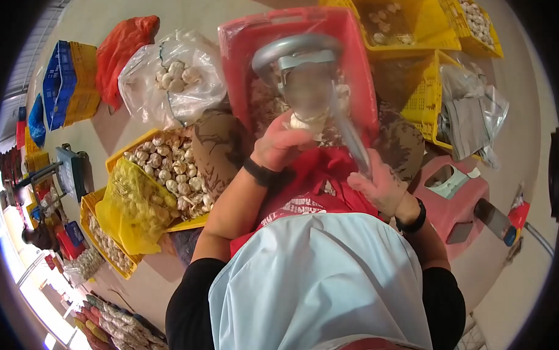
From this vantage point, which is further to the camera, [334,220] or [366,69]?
[366,69]

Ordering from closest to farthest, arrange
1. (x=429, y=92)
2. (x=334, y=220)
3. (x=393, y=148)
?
(x=334, y=220), (x=393, y=148), (x=429, y=92)

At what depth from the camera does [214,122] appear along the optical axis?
32.0cm

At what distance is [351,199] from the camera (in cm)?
45.6

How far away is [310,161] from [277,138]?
0.224m

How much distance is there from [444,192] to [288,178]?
58.2 cm

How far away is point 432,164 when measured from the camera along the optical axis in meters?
0.579

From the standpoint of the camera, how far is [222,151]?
0.333 m

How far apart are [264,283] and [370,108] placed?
530mm

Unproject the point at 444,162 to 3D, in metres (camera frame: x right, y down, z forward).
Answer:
(0.673, -0.050, 0.540)

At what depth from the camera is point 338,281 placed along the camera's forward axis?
0.159 meters

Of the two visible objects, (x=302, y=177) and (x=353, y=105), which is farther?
(x=353, y=105)

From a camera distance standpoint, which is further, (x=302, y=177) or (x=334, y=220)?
(x=302, y=177)

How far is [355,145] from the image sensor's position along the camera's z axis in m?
0.264

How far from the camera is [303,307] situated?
148mm

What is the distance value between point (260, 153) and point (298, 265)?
0.601 ft

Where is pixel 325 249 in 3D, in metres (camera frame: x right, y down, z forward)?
(0.053, 0.085, 0.199)

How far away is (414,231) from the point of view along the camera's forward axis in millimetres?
276

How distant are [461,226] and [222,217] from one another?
28.77 inches

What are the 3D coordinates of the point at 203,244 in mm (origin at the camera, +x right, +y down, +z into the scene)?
(-134, 124, 297)

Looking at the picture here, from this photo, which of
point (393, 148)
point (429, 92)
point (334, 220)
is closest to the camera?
point (334, 220)

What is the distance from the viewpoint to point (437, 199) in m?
0.500

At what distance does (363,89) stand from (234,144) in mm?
411
